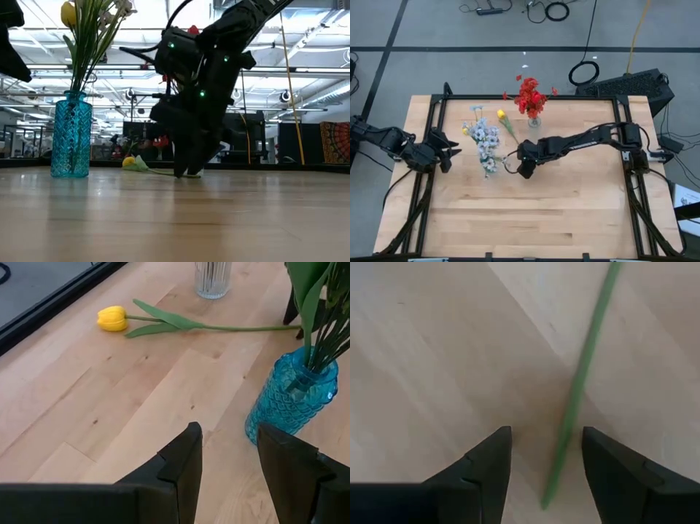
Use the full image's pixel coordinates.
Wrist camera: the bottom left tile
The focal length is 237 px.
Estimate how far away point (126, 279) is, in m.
0.42
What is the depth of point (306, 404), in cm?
19.0
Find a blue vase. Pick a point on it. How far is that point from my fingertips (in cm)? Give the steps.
Where the fingertips would meet: pixel (228, 436), depth ≈ 11.0 cm
Blue vase: pixel (292, 404), depth ≈ 19.5 cm
Ahead = object depth - fingertip depth = 19.5 - 11.0 = 8.5 cm
Right of the fingertips ≈ 6.1 cm
Down from the fingertips ≈ -1.2 cm
Total distance = √(ahead² + right² + down²) = √(8.5² + 6.1² + (-1.2)²) = 10.5 cm
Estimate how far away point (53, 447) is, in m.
0.27
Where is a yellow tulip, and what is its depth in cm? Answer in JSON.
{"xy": [190, 323], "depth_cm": 35.8}
